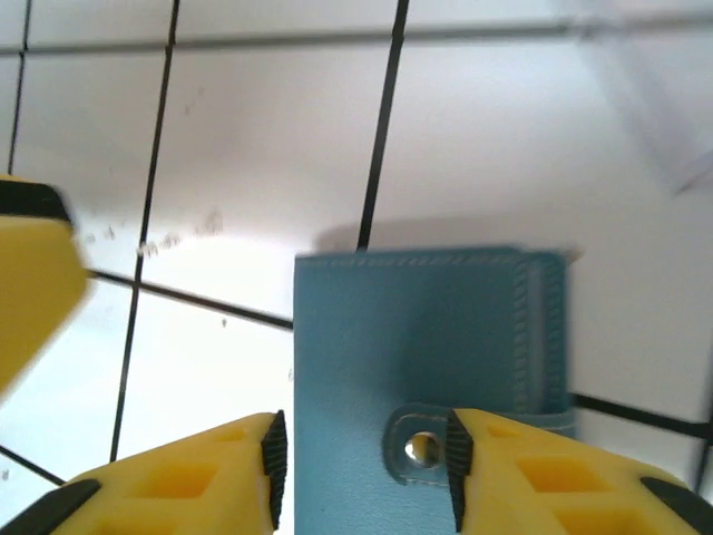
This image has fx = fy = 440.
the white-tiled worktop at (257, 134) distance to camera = 0.162 meters.
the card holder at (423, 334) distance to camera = 0.116 meters.
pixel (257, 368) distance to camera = 0.161 meters.
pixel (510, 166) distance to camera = 0.127 meters.
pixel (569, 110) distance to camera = 0.121 meters.
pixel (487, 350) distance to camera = 0.110 meters.
